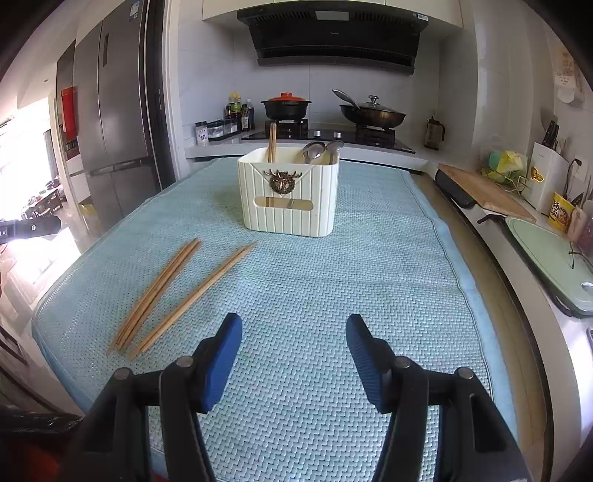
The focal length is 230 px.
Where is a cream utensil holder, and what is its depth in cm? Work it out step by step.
Location: (289, 196)
Edges: (239, 186), (336, 195)
Size in the image = √((336 - 239)² + (195 - 186)²) = 97 px
Physical size ≈ 15.6 cm
Depth = focal length · physical size / size in the image = 230 · 15.6 / 97 = 37.0 cm
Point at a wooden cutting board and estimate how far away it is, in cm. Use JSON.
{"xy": [482, 193], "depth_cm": 39.5}
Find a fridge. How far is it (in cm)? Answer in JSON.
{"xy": [143, 169], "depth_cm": 91.4}
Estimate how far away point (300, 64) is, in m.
0.983
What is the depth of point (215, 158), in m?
0.892
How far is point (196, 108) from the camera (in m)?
0.861
